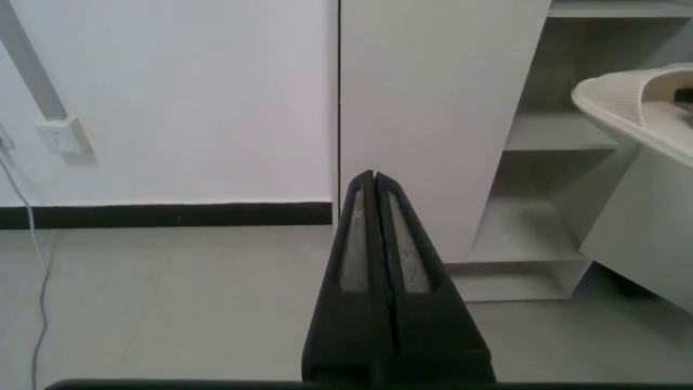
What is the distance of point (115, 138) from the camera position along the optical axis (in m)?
0.839

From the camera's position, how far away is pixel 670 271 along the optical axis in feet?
2.106

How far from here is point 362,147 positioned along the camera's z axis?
22.31 inches

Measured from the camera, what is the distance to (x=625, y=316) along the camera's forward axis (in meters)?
0.853

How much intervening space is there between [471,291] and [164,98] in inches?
33.59

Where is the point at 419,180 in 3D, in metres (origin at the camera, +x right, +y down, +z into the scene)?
(0.134, -0.030, 0.616)

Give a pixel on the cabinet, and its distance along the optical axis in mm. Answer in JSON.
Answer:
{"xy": [433, 119], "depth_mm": 547}

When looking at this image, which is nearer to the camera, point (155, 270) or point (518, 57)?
point (518, 57)

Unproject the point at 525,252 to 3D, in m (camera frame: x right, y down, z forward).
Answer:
(0.410, 0.124, 0.783)

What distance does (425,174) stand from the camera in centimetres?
60.9

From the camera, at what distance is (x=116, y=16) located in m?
0.699

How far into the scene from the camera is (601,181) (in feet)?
2.328

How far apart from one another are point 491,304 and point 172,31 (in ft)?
3.111

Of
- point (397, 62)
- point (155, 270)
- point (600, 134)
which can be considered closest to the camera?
point (397, 62)

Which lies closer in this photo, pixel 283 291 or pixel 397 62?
pixel 397 62

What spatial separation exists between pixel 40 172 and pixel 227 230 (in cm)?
47.5

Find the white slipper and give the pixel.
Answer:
(650,92)

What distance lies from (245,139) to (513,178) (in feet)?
2.337

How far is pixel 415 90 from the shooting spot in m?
0.517
